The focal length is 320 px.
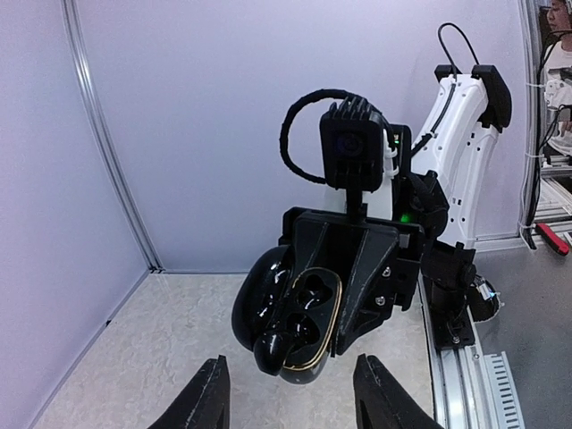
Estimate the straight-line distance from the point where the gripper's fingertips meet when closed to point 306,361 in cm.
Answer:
2.3

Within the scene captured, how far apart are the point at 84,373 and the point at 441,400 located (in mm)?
678

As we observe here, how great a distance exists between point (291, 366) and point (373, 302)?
89 millimetres

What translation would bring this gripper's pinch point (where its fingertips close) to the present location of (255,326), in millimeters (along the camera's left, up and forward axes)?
(13, 9, 20)

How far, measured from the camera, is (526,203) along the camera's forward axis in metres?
0.575

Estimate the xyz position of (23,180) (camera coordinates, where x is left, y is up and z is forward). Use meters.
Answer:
(0.561, 0.075, 0.507)

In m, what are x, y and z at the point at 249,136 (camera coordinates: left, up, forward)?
(0.081, 0.171, 0.670)

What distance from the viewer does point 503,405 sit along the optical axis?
314 mm

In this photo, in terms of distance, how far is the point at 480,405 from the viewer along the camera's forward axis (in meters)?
0.330

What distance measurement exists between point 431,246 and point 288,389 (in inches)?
12.35

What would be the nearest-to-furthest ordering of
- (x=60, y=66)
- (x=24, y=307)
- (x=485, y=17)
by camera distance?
(x=485, y=17) < (x=24, y=307) < (x=60, y=66)

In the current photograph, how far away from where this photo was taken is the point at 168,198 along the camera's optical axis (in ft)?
2.614

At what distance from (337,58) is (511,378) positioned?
633mm

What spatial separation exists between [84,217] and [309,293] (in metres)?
0.742

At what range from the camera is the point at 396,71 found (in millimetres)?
541

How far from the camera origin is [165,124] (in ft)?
2.285

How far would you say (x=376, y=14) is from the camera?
497 millimetres

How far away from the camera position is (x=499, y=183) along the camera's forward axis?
594mm

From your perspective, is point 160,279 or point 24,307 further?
point 160,279

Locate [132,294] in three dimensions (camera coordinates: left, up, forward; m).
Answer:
(0.413, -0.212, 0.760)

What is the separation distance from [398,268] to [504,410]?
1.148 feet

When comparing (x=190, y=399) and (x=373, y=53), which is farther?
(x=373, y=53)

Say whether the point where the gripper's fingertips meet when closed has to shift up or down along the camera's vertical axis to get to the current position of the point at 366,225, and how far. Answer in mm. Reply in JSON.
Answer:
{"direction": "up", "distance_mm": 44}

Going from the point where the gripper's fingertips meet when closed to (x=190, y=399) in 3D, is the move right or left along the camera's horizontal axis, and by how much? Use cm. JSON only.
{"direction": "left", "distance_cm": 2.5}

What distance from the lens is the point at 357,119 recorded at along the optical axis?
15.9 centimetres

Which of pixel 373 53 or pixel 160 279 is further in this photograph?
pixel 160 279

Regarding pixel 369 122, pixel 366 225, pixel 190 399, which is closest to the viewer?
pixel 190 399
